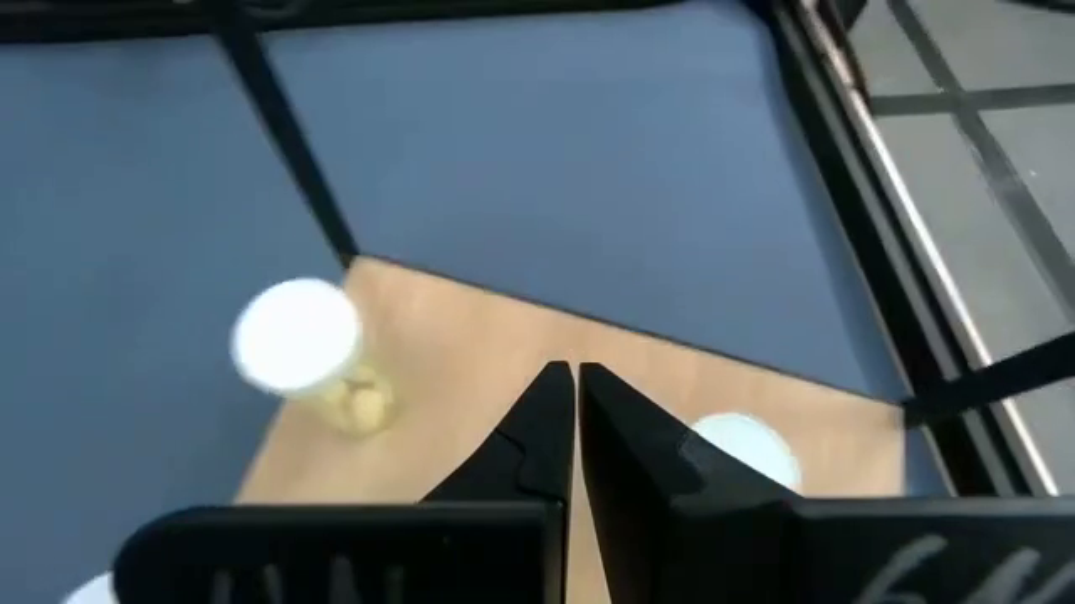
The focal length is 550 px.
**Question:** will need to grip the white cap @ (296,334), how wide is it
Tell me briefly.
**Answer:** The white cap @ (296,334) has a width of 27 millimetres.

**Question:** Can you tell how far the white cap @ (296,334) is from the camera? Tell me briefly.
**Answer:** The white cap @ (296,334) sits 119 millimetres from the camera.

